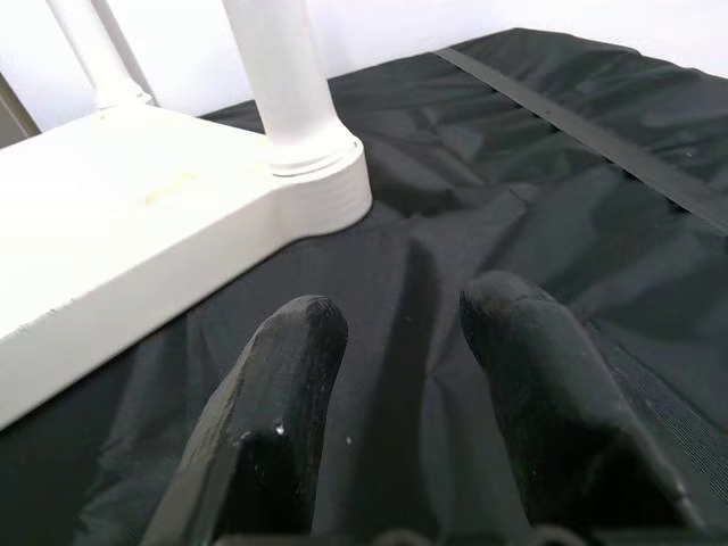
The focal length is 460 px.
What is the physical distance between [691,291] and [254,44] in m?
0.214

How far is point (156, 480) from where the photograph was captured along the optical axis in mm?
162

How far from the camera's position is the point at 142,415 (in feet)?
0.615

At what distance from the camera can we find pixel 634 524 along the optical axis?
61 millimetres

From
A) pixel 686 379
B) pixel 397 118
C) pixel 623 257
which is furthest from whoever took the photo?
pixel 397 118

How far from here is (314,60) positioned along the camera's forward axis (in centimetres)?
21.6

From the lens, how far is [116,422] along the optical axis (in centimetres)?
18.7

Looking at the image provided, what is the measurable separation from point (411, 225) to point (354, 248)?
0.037 metres

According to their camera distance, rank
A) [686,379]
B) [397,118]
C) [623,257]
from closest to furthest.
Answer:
[686,379] → [623,257] → [397,118]

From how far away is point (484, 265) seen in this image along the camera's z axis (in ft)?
0.755

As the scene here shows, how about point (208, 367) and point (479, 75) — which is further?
point (479, 75)

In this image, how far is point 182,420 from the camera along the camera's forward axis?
0.597ft

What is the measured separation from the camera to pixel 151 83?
0.476m

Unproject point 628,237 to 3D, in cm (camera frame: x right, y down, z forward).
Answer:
(13.2, -1.5, 22.9)

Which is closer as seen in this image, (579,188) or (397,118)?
(579,188)

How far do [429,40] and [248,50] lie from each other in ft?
1.125

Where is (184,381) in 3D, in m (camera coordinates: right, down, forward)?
(-0.078, 0.050, 0.198)

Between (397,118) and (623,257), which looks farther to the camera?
(397,118)

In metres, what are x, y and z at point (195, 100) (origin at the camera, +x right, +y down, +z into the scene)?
(-0.182, -0.178, 0.490)

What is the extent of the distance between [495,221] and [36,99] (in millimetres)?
486

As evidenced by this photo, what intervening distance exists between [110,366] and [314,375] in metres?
0.178

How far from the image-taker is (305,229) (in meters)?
0.259

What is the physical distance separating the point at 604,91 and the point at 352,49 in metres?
0.255
